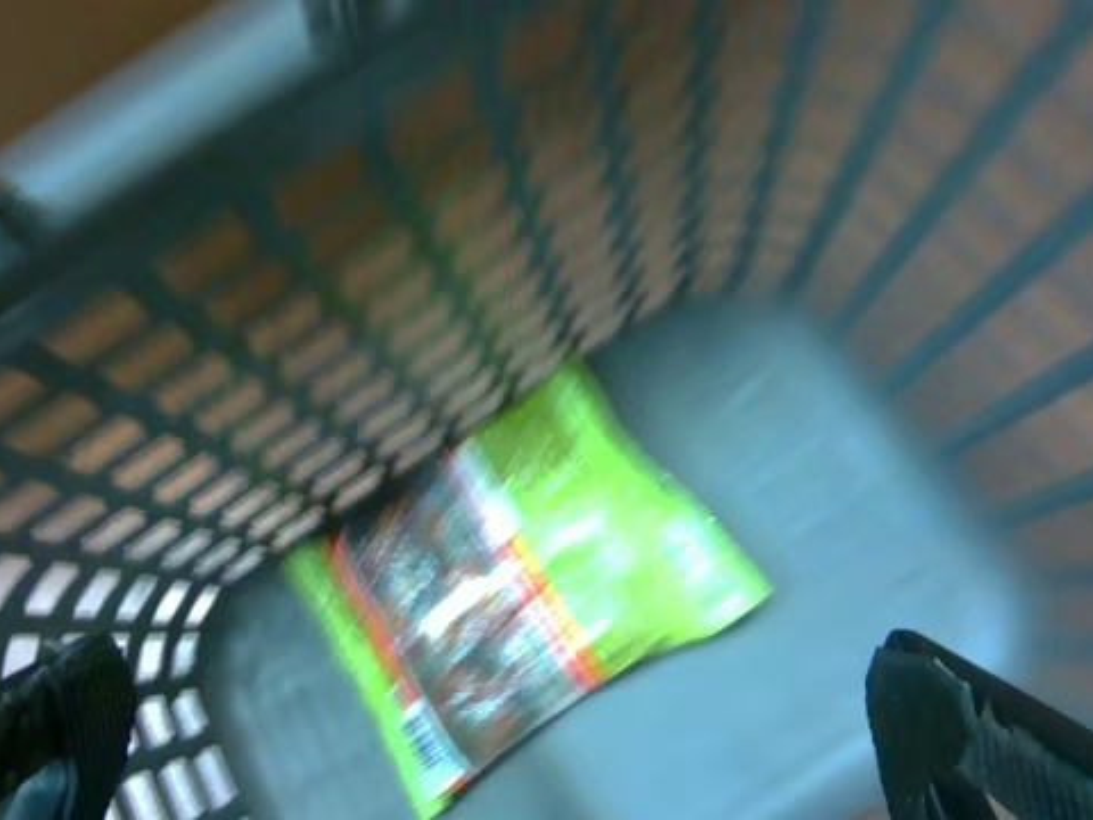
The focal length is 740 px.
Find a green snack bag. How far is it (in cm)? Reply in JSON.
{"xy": [545, 568], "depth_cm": 34.6}
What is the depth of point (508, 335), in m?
0.318
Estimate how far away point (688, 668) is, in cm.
33.7
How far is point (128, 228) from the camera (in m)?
0.177
